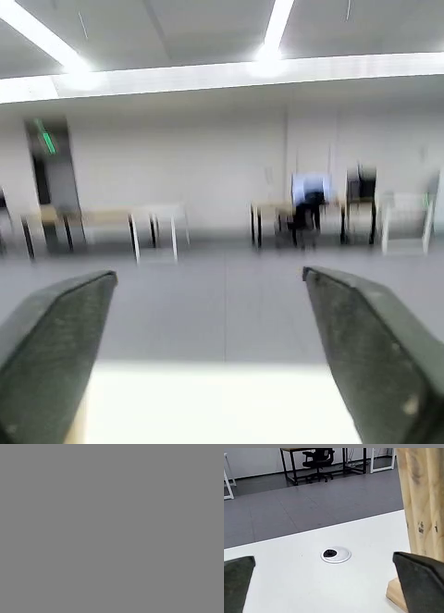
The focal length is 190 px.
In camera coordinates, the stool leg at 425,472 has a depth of 0.19 m.
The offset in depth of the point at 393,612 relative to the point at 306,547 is -0.16 m.
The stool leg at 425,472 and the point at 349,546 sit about 0.27 m from each other.
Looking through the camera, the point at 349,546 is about 0.44 m away.
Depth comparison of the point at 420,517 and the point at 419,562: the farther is the point at 420,517.
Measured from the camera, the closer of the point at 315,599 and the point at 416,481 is the point at 416,481.
